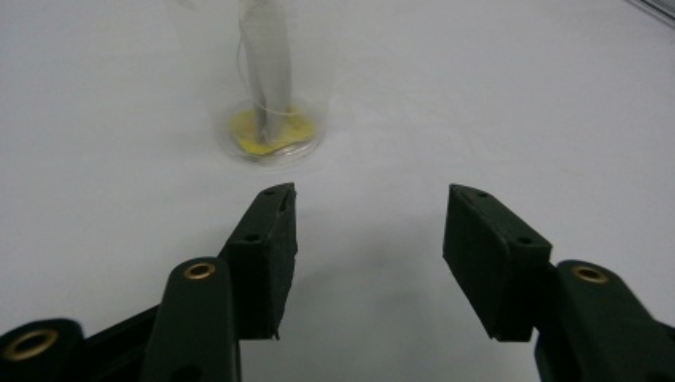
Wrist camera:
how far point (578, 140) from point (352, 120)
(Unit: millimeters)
115 mm
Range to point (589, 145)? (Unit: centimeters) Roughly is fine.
17 cm
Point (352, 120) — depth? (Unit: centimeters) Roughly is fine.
17 cm
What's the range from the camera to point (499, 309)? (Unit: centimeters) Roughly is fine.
7 cm
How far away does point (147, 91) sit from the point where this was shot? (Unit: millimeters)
172 mm
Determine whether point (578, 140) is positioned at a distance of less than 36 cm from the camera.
yes
